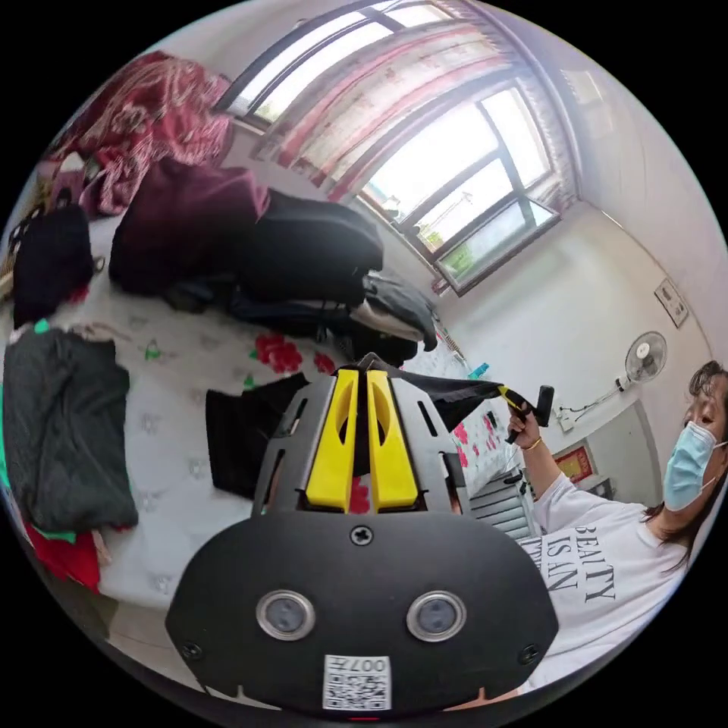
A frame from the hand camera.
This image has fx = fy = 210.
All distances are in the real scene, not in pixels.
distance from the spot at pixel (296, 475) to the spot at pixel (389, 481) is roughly 1.2in
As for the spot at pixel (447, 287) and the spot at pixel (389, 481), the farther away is the spot at pixel (447, 287).
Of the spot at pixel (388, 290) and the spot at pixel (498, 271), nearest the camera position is the spot at pixel (388, 290).
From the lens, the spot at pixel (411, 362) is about 44.1in away.
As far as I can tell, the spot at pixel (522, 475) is 55.1in from the camera.
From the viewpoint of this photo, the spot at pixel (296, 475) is 2.6in away.
